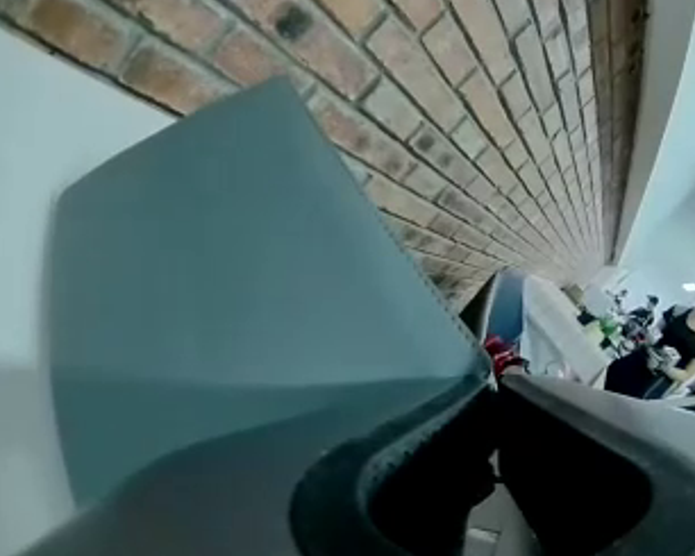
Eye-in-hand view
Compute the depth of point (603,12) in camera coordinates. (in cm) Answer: 38.8 cm
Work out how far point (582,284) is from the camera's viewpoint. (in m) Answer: 3.450 m
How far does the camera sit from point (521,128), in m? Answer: 0.593 m
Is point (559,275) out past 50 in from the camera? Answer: Yes
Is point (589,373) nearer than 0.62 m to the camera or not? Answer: No
